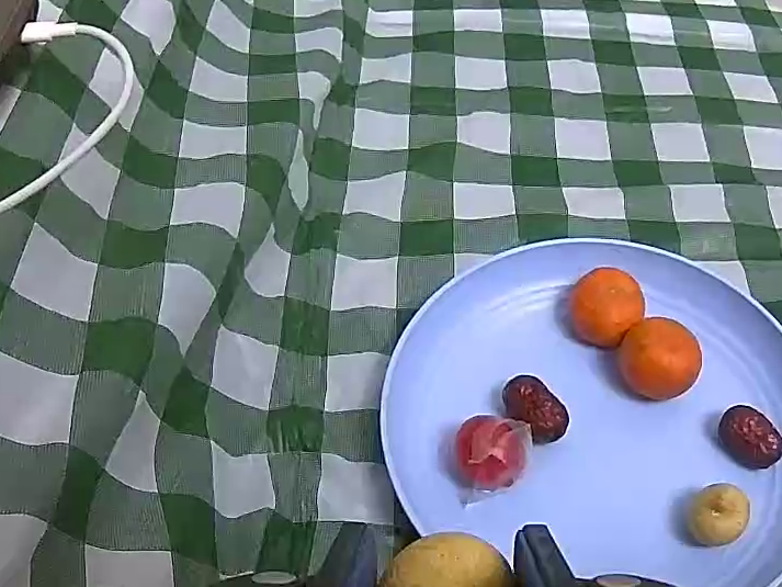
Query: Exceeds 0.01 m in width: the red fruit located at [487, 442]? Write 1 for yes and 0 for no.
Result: 1
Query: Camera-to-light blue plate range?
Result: 0.34 m
